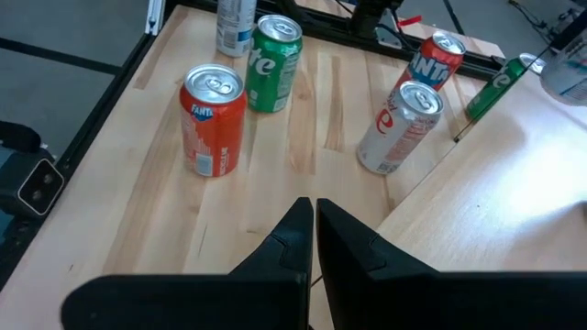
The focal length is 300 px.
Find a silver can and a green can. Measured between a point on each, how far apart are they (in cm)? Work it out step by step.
Silver can: at (408, 117), depth ≈ 33.4 cm
Green can: at (276, 39), depth ≈ 34.6 cm
Offset across the image ≈ 17.5 cm
Depth offset = 34.6 - 33.4 = 1.2 cm
Total distance = sqrt(offset across the image^2 + depth offset^2) = sqrt(17.5^2 + 1.2^2) = 17.5 cm
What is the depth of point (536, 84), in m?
0.375
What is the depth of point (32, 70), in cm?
143.8
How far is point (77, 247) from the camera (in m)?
0.282
